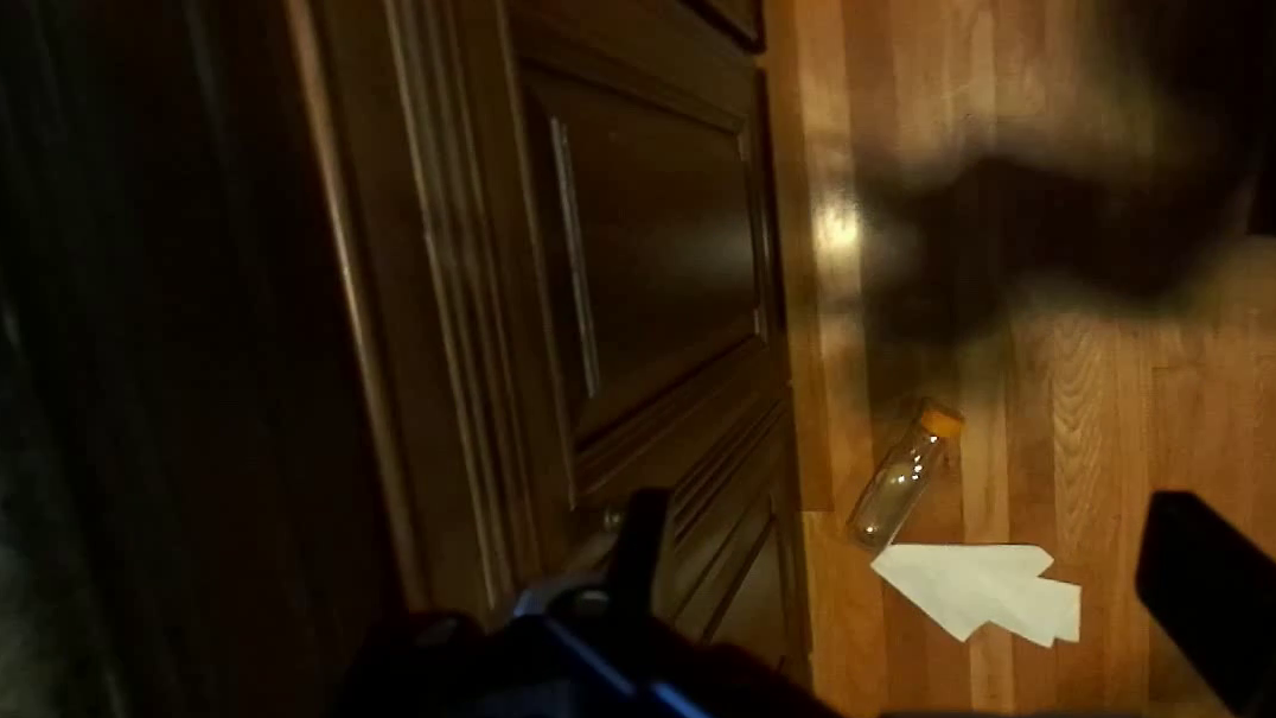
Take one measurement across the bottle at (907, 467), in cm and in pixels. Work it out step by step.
Actual span ≈ 19.2 cm
Edges: (860, 542), (945, 408)
Span in pixels = √((945 − 860)² + (542 − 408)²) = 159 px
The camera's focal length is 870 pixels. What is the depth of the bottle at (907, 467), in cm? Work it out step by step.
Distance = focal length × actual span / span in pixels = 870 × 19.2 / 159 = 105.1 cm
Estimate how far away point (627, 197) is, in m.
0.504
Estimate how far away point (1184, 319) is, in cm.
93.7
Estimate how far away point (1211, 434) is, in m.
0.958
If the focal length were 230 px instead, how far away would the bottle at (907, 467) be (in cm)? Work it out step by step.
Distance = focal length × actual span / span in pixels = 230 × 19.2 / 159 = 27.8 cm
